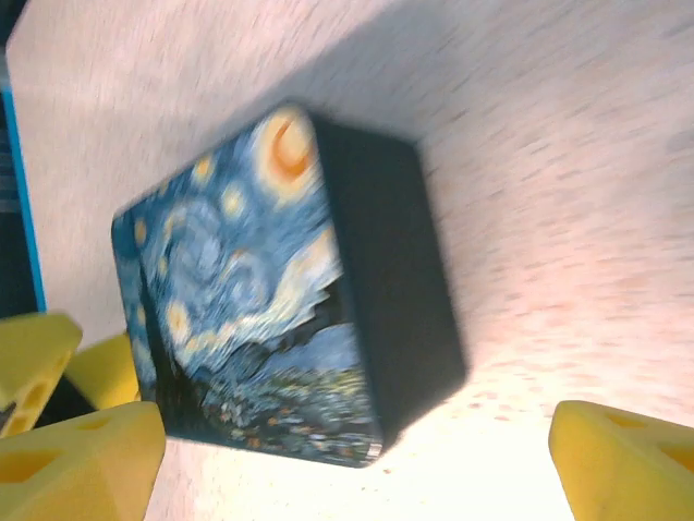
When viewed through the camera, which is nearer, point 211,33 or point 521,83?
point 521,83

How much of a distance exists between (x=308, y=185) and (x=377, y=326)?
53 millimetres

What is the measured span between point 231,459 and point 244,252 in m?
0.227

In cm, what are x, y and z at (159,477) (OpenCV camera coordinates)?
(-18.3, 21.2, 41.1)

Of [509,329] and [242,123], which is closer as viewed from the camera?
[509,329]

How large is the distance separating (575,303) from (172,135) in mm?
310

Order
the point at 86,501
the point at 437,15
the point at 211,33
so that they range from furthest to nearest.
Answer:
the point at 211,33
the point at 437,15
the point at 86,501

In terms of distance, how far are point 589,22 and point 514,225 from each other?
7.7 centimetres

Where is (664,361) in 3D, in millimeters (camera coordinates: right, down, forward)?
(111, 35, 146)

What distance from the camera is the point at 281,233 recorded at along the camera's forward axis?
15.5 centimetres

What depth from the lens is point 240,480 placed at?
1.053 feet

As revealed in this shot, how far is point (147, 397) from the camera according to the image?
0.241 meters

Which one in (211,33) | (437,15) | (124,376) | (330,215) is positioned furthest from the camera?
(211,33)

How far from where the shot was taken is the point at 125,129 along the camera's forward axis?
39.1cm

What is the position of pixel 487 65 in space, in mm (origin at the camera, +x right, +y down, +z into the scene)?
(59, -81, 177)

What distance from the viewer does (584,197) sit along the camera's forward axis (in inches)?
6.23

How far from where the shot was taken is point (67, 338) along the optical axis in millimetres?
171

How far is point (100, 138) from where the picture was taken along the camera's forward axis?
0.428 m

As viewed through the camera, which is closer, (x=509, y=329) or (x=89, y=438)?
(x=89, y=438)

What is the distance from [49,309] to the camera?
0.586 meters

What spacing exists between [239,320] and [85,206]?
0.390 m

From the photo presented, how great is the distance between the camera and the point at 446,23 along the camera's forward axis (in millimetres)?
187

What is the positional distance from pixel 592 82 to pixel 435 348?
11.5cm
